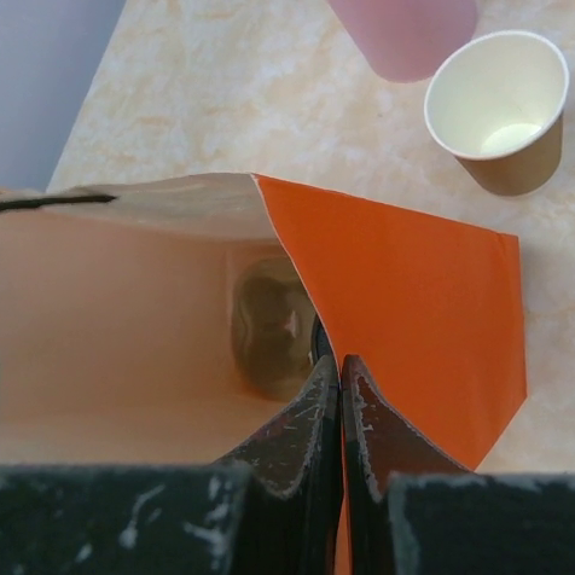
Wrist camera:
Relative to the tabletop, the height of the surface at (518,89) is 4.7cm.
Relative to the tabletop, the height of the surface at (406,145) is 0.0cm.
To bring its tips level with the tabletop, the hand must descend 24.0cm.
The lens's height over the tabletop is 37.2cm.
